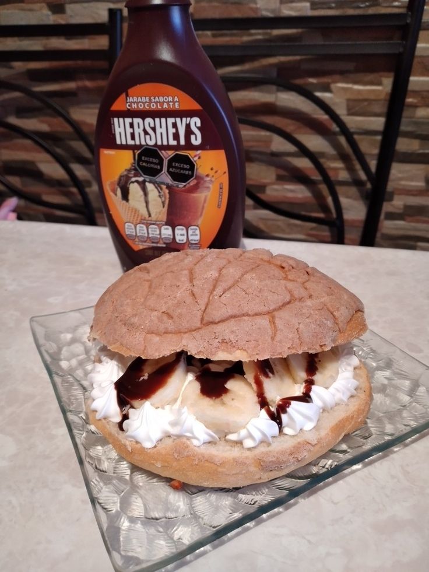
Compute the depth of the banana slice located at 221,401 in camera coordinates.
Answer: About 29.3 centimetres
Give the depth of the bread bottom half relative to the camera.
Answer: About 27.8 centimetres
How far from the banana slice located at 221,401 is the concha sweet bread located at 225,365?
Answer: About 2.3 centimetres
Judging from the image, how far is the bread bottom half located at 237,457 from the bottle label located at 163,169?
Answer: About 20.9 centimetres
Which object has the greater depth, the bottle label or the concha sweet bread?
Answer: The bottle label
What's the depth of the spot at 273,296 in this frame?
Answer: About 30.0 centimetres
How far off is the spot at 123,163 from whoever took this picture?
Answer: About 42.6 centimetres
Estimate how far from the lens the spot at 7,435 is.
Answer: About 31.6 centimetres
